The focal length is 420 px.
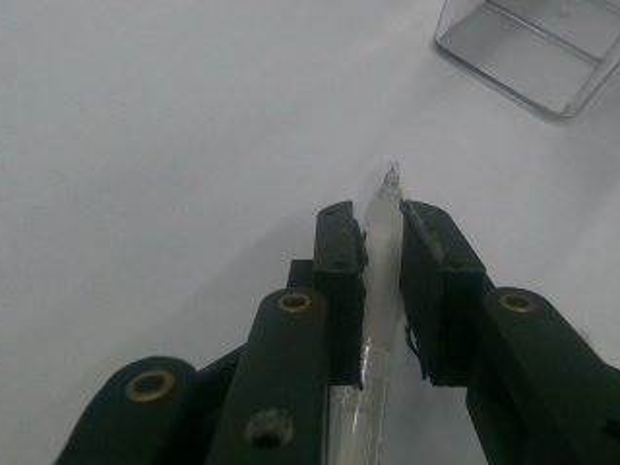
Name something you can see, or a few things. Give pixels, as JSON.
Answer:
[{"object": "thin clear pen", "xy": [380, 252]}]

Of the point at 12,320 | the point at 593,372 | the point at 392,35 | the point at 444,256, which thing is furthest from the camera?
the point at 392,35

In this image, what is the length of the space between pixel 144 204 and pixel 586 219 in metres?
0.13

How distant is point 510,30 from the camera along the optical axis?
6.47 inches

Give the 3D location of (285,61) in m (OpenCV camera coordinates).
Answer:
(-0.008, -0.061, 0.150)

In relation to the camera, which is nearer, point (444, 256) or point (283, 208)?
point (444, 256)

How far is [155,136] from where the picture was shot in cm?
13.0

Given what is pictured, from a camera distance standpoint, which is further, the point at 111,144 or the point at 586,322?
the point at 111,144

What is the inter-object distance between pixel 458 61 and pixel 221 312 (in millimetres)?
125

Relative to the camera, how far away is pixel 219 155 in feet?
0.42

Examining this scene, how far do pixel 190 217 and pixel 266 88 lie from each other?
55 mm

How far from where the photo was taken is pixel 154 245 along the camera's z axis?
0.368 feet

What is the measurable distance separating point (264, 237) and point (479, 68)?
104 millimetres

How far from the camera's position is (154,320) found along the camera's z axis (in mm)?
102

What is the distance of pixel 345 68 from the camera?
150mm

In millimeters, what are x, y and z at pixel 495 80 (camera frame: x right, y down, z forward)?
(68, -56, 150)

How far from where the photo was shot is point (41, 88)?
138 mm

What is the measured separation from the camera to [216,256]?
4.38 inches
